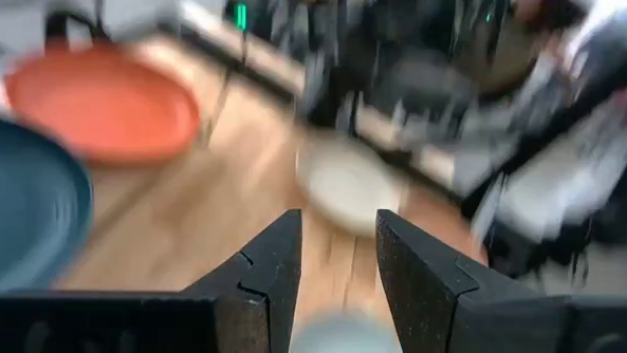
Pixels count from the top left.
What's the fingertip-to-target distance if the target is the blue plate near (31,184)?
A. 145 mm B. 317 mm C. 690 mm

B.

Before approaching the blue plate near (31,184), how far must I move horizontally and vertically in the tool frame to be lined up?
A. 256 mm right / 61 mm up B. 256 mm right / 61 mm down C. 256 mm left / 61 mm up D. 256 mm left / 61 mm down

D.

